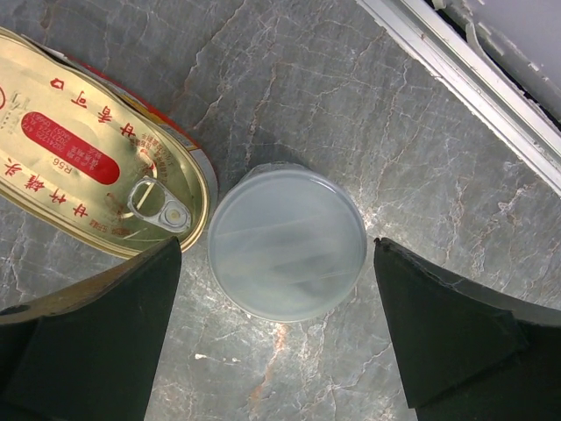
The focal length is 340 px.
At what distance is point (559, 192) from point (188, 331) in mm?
257

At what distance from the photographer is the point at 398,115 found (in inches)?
7.95

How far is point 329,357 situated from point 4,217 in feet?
0.745

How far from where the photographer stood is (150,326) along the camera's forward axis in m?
0.114

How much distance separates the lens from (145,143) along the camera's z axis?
0.532 ft

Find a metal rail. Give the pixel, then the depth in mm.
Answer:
(465, 79), 201 mm

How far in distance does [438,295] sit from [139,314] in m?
0.088

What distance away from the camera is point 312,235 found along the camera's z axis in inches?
5.59

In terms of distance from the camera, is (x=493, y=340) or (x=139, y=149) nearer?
(x=493, y=340)

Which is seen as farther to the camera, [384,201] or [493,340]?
[384,201]

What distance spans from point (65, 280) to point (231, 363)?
122 millimetres

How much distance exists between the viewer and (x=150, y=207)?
16.9 centimetres

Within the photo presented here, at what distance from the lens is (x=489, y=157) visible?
20.9 centimetres

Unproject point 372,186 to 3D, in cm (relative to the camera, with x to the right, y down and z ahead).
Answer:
(5.7, -1.6, 21.1)

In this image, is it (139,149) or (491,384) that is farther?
(139,149)

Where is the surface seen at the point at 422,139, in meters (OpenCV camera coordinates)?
(0.086, -0.044, 0.205)

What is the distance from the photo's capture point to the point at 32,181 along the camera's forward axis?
0.165 meters

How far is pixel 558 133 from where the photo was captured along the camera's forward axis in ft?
0.721
